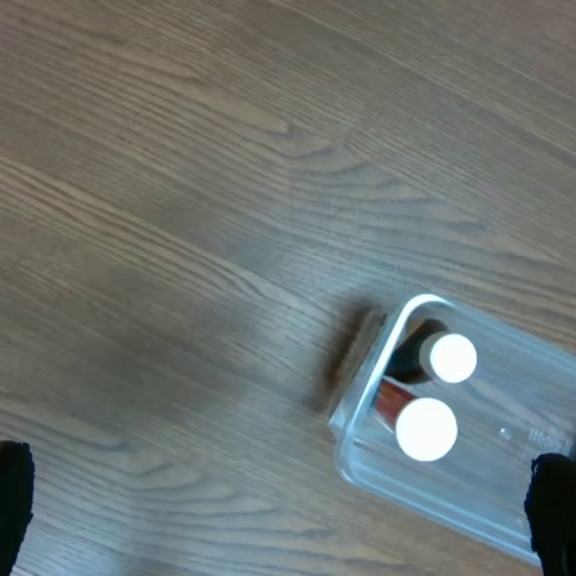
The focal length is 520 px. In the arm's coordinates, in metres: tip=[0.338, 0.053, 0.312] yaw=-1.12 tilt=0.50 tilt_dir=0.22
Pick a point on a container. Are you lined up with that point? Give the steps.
Container: at (538, 402)
Where the gripper would land: (225, 344)
Gap right in the picture ≈ 0.265 m
Gap up in the picture ≈ -0.049 m
Picture right, in the arm's axes = (cos(yaw), sin(yaw)) = (cos(-1.12), sin(-1.12)) = (0.436, -0.900)
Picture up, in the arm's axes = (-sin(yaw), cos(yaw)) = (0.900, 0.436)
Move = gap right × picture right + gap up × picture up = 0.265 × (0.436, -0.900) + (-0.049) × (0.900, 0.436) = (0.071, -0.260) m
New position = tip + move = (0.338, 0.053) + (0.071, -0.260) = (0.409, -0.207) m
Distance to move = √(0.071² + (-0.260)²) = 0.270 m
Lined up (within 0.02 m)? 0.270 ≥ 0.02, so no
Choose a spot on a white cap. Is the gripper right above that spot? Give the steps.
White cap: at (428, 424)
Where the gripper would land: (225, 344)
Gap right in the picture ≈ 0.106 m
Gap up in the picture ≈ -0.034 m
Picture right, in the arm's axes = (cos(yaw), sin(yaw)) = (cos(-1.12), sin(-1.12)) = (0.436, -0.900)
Picture up, in the arm's axes = (-sin(yaw), cos(yaw)) = (0.900, 0.436)
Move = gap right × picture right + gap up × picture up = 0.106 × (0.436, -0.900) + (-0.034) × (0.900, 0.436) = (0.016, -0.110) m
New position = tip + move = (0.338, 0.053) + (0.016, -0.110) = (0.354, -0.057) m
Distance to move = √(0.016² + (-0.110)²) = 0.111 m
Lined up (within 0.02 m)? 0.111 ≥ 0.02, so no
